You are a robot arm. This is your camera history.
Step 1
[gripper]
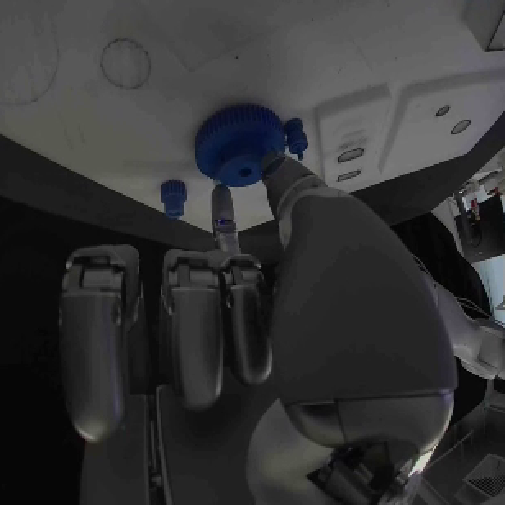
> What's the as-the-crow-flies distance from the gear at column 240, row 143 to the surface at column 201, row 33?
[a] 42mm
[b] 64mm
b
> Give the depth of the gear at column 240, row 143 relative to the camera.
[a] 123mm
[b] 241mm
a
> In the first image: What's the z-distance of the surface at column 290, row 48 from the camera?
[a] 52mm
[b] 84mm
b
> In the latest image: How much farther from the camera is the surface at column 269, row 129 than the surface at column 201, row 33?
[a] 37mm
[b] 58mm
b
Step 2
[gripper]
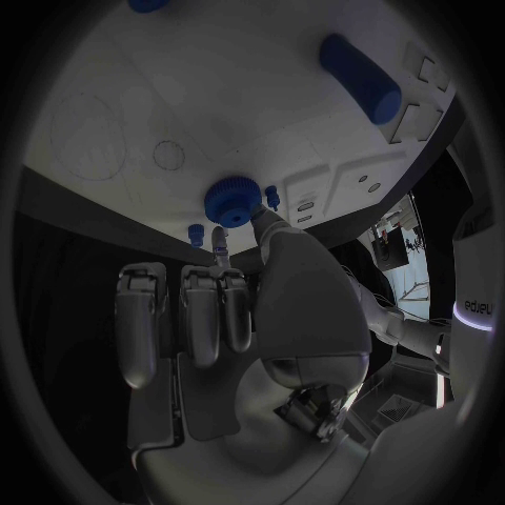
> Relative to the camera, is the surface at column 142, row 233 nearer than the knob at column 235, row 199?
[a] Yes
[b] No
b
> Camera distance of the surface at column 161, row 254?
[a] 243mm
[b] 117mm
a
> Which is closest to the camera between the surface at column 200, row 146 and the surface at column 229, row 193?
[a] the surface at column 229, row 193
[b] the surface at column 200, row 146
b
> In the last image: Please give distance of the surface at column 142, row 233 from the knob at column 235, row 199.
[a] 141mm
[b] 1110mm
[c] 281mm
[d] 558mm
a
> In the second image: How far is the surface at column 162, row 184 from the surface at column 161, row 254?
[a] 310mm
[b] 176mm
b
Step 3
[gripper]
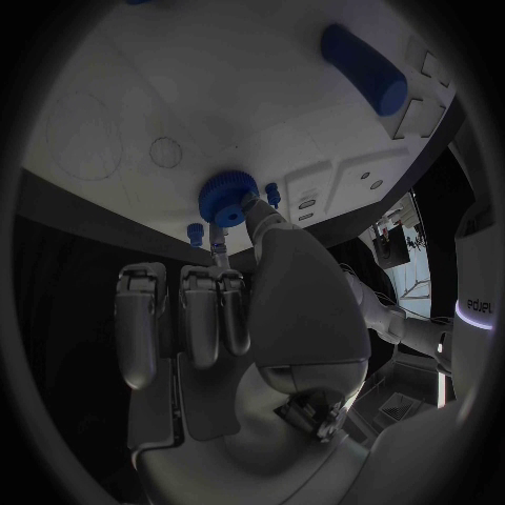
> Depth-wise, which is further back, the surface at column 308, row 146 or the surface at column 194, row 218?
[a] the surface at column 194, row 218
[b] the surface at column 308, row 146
a
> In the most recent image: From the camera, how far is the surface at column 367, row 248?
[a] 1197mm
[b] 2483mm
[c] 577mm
a
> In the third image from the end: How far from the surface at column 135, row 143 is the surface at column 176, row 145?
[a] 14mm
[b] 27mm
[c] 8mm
b
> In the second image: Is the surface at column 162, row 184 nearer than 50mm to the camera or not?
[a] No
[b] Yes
a
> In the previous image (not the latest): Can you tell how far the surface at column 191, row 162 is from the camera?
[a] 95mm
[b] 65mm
a
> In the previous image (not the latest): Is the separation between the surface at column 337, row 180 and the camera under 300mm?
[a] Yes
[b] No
a
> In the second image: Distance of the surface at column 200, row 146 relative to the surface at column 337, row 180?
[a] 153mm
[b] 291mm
a
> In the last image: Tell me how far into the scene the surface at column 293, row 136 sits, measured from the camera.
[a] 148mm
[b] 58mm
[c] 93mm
c
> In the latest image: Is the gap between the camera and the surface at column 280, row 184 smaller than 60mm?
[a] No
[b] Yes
a
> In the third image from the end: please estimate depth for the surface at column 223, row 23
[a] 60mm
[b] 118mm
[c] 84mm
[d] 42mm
a
